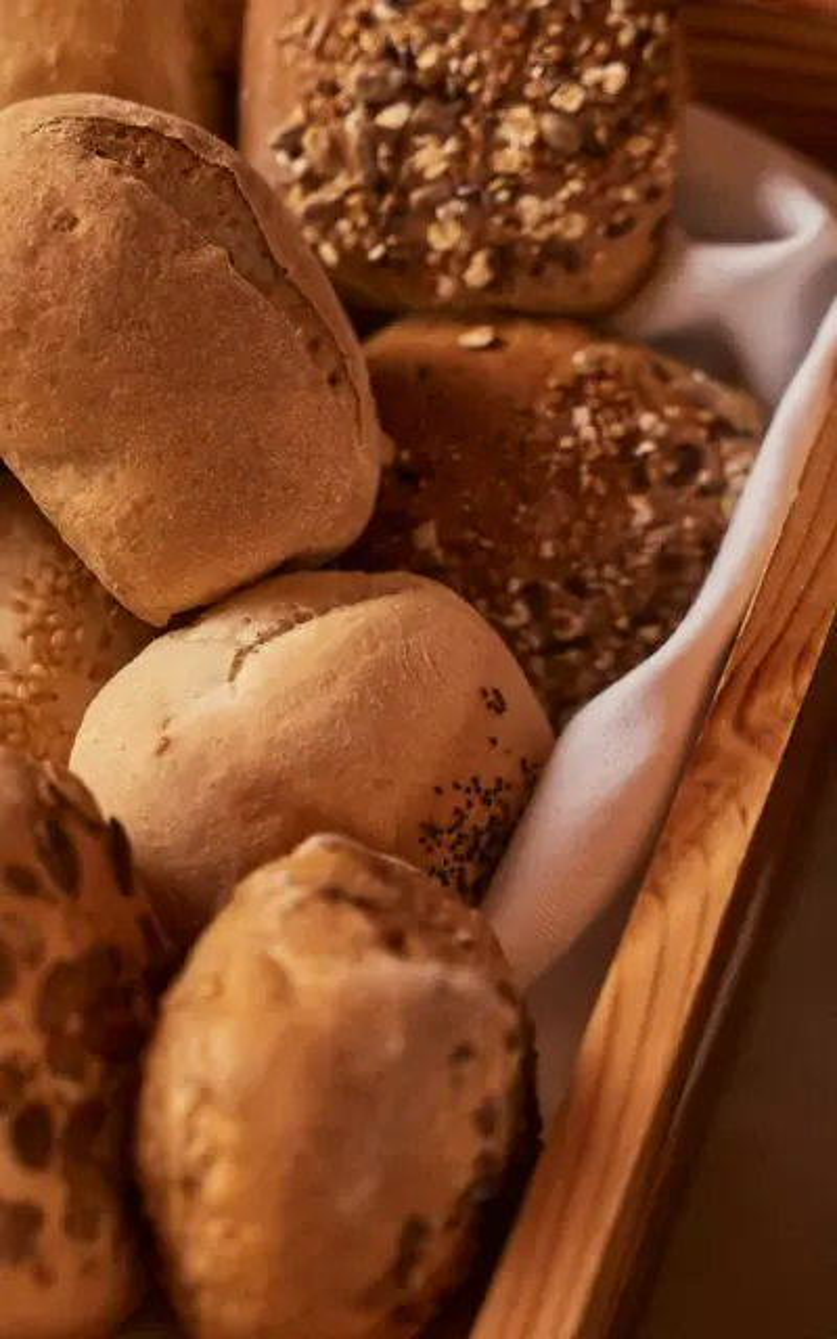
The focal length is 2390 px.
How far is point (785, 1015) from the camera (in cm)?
50.1
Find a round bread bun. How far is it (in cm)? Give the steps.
Position in the image: (314, 737)
Edges: (80, 770), (536, 704)
Size in the image = sqrt((536 - 80)^2 + (770 - 704)^2) = 461 px
Real size: about 9.0 cm
Distance = focal length * real size / size in the image = 2390 * 9.0 / 461 = 46.7 cm
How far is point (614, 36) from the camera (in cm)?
55.0
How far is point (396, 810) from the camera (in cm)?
46.2
